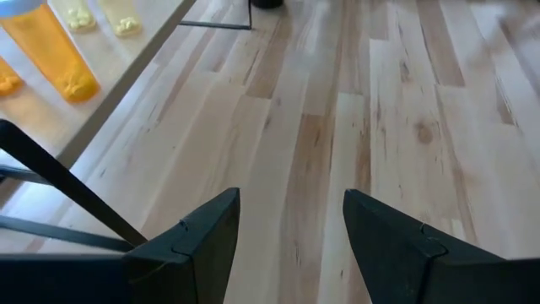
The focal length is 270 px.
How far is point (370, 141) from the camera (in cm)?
33.5
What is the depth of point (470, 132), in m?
0.34
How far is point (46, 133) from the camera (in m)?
0.16
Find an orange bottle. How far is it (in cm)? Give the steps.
Position in the image: (29, 21)
Edges: (32, 59), (66, 33)
Size in pixels = √((66 − 32)² + (59 − 33)²) = 43 px
True size ≈ 2.3 cm
Depth = focal length × true size / size in pixels = 270 × 2.3 / 43 = 14.4 cm
